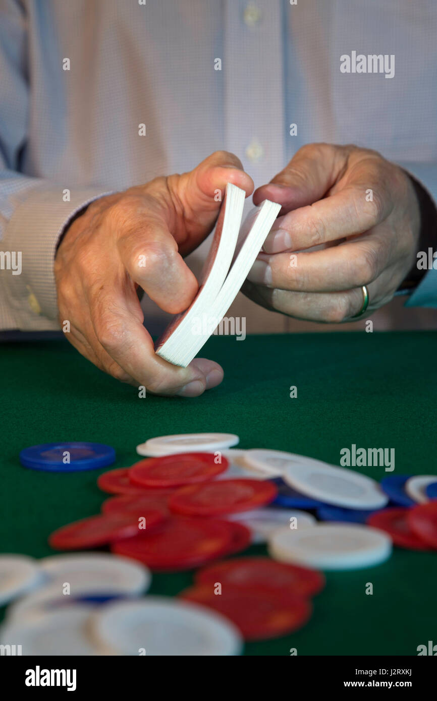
How far from the camera would you say the white poker chip at 165,629 is?
0.275 metres.
What's the 3D distance the red poker chip at 254,608 to the deck of playing card at 219,275?
0.195 metres.
Is it the case that the deck of playing card at 219,275 is closer to the camera than the blue poker chip at 67,456? (Y/N)
N.
From this vantage point, how far off is the red poker chip at 254,608?
0.286 metres.
Let me know the depth of the point at 191,323.
0.448 metres.
Work out how far the point at 278,190 is from the camera's viewpoint.
0.514 metres.
Relative to the point at 6,540, how far back does the point at 309,229 sit?
0.181 metres.
What's the straight distance from the blue poker chip at 67,456 over to the white poker chip at 165,629?
0.123 metres.
